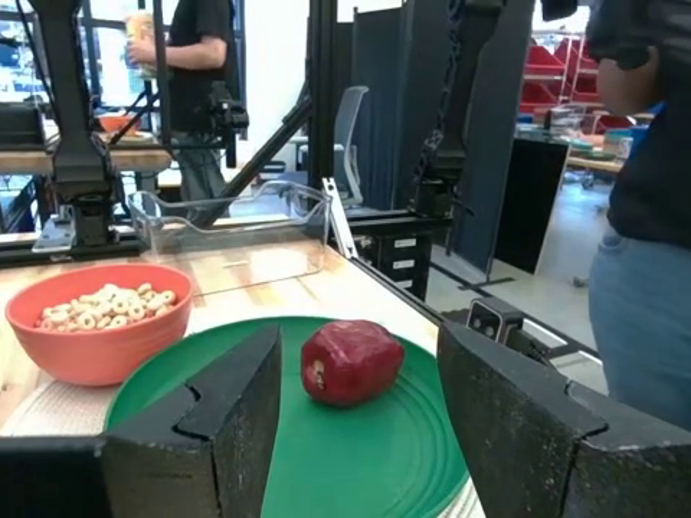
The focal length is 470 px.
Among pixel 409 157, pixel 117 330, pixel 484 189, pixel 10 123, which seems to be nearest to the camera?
pixel 117 330

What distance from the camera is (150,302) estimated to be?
42.5cm

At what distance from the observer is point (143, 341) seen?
355 millimetres

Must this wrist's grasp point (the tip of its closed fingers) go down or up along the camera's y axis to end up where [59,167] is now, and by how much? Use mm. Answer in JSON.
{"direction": "up", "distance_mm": 145}

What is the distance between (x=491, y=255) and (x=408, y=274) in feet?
7.710

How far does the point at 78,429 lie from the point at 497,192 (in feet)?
9.722

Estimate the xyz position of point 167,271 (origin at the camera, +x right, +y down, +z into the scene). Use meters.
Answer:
(-0.181, 0.012, 0.463)

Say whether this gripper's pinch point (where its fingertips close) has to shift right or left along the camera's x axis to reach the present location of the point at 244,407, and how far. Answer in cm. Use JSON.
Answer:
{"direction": "left", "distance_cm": 1.9}

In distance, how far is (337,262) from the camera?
0.725 meters

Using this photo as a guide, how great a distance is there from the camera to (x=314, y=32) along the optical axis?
2.427 feet

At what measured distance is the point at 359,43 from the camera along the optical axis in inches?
151.01

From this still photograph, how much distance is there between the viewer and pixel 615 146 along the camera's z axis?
2.948 meters

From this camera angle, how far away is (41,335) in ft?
1.069

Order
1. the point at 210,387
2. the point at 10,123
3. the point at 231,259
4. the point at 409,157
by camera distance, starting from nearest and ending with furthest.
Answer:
the point at 210,387 → the point at 231,259 → the point at 10,123 → the point at 409,157

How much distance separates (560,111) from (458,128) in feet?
9.693

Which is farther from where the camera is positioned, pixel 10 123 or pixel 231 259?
pixel 10 123

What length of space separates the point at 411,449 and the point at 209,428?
0.981ft

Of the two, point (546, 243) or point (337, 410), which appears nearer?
point (337, 410)

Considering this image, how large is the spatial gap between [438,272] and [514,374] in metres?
3.083

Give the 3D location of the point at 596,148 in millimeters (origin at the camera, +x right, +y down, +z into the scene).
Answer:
(1529, -672, 2936)

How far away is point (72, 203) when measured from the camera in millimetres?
653

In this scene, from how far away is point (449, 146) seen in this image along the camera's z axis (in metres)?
0.870

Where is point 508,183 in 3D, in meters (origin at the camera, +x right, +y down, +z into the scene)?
(1.090, -0.506, 3.198)

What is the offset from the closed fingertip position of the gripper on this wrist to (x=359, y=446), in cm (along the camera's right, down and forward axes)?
(0.6, 11.4, 22.2)

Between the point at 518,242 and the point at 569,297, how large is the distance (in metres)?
0.550

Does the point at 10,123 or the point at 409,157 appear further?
the point at 409,157

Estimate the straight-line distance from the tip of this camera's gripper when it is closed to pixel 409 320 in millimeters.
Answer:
446
